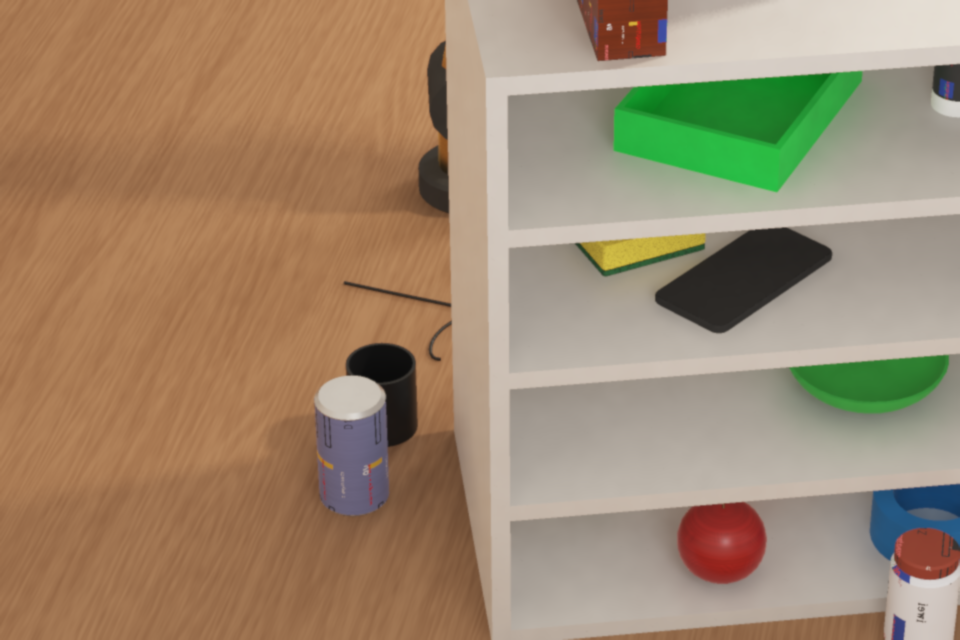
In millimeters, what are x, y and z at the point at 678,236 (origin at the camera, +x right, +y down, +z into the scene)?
(173, -73, 2443)

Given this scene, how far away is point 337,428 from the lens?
258.0 cm

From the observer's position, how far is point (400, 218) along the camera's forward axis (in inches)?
120.27

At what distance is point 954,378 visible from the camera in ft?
8.352

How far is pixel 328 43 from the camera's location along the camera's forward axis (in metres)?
3.364

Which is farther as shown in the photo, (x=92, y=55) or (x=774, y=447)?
(x=92, y=55)

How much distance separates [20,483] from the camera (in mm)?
2690

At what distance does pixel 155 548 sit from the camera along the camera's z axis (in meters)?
2.610

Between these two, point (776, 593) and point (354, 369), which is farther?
point (354, 369)

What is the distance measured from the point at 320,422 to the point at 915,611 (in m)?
0.570

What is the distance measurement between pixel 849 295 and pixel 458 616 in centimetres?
45.9

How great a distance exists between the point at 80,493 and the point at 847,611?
0.734 meters

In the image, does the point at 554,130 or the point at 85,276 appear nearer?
the point at 554,130

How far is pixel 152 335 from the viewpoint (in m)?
2.884

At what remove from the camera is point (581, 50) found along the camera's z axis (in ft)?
7.178

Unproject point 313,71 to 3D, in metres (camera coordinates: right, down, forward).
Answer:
(-0.196, -0.293, 3.311)

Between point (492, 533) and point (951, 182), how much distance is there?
0.494m

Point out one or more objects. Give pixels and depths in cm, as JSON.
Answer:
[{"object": "can", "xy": [352, 445], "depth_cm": 259.0}, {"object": "phone", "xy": [743, 277], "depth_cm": 241.7}]
